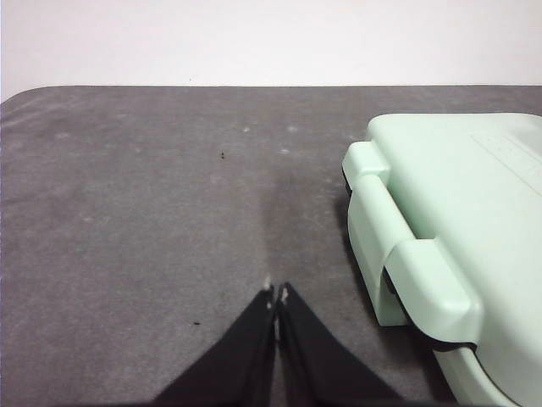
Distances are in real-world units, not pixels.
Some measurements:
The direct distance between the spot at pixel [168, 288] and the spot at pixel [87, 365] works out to seven centimetres.
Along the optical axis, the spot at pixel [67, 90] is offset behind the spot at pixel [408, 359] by forty centimetres.
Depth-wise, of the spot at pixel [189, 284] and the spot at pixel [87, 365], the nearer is the spot at pixel [87, 365].
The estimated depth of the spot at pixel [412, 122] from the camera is thirty-two centimetres.
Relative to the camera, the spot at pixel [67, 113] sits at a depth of fifty-five centimetres.
